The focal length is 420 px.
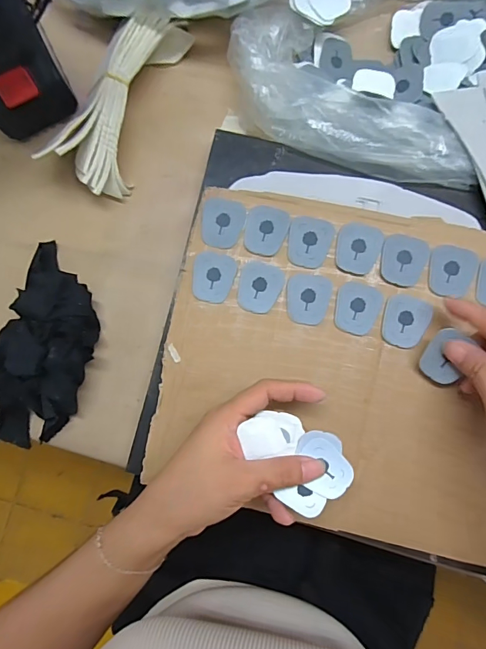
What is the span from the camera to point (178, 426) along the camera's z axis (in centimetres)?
32.6

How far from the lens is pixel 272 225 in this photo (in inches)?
13.11

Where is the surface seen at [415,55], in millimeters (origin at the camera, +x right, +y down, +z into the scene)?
(156, -242, 396)

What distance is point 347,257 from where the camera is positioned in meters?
0.327

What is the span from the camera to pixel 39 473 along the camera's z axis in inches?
42.11

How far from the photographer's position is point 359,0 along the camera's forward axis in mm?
390

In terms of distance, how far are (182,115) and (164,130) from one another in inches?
0.90

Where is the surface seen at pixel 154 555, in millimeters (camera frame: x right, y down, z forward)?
(-58, 150, 260)

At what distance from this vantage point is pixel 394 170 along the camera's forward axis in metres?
0.354

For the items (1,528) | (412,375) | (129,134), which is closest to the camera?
(412,375)

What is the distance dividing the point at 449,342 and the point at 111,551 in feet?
0.876

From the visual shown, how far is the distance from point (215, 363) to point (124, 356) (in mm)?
99

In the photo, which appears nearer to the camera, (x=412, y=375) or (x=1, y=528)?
(x=412, y=375)

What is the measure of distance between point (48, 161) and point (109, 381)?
0.712ft

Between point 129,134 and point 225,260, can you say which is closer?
point 225,260

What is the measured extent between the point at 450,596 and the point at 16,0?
4.450 feet

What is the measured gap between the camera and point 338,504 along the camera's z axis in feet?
1.043

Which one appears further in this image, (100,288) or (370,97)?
(100,288)

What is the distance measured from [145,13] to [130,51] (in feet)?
0.126

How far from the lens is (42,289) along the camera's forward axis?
347 millimetres

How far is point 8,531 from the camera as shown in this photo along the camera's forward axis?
1071 millimetres

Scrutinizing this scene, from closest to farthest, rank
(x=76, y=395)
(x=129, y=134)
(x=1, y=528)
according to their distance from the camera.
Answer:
(x=76, y=395) → (x=129, y=134) → (x=1, y=528)

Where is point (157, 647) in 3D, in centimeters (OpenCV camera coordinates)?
(-5.0, 19.0, 23.3)
